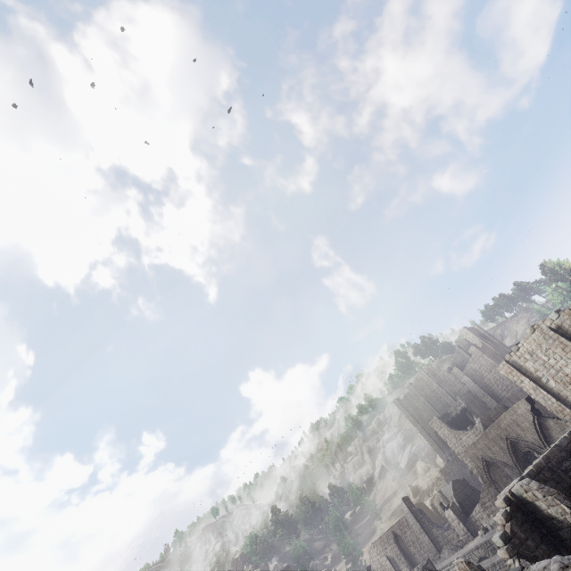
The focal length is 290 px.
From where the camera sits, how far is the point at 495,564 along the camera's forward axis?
2405cm

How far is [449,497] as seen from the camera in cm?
5656

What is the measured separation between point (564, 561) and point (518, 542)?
14793 millimetres

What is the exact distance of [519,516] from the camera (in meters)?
17.0

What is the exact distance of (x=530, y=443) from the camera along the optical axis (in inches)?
1003

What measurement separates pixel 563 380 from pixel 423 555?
1133 inches

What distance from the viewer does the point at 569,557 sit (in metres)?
6.41

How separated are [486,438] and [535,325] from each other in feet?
44.6

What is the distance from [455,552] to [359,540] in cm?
6469

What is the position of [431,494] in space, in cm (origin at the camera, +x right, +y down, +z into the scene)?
(3177, 4557, 6219)

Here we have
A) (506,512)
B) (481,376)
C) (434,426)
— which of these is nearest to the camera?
(506,512)

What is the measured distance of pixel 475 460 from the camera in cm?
3006

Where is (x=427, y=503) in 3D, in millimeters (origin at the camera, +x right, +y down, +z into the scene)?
(30249, 46369, 60688)

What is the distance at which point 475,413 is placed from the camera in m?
40.9

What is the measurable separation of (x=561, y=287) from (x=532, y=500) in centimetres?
4967

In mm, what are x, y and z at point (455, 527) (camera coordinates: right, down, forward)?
(18752, 26726, 31500)

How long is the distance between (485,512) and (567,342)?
69.2 feet

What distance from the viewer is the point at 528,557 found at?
15.7 meters

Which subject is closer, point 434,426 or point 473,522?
point 473,522

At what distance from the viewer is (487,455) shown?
95.1 feet

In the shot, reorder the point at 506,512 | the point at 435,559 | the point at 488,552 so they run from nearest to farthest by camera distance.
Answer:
the point at 506,512 → the point at 488,552 → the point at 435,559

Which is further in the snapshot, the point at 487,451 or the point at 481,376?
the point at 481,376

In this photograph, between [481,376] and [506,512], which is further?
[481,376]
